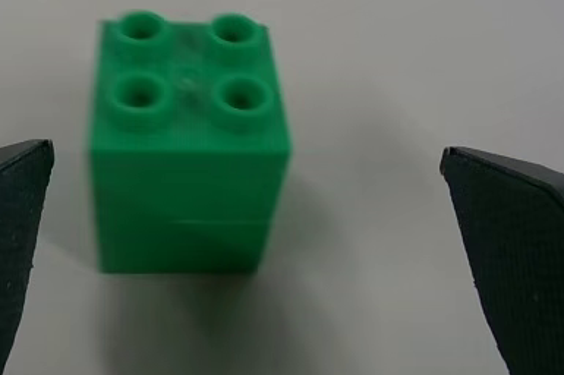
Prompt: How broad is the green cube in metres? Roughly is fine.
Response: 0.03 m

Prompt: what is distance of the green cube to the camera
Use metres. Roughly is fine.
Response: 0.10 m

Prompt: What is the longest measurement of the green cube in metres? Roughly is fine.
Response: 0.05 m

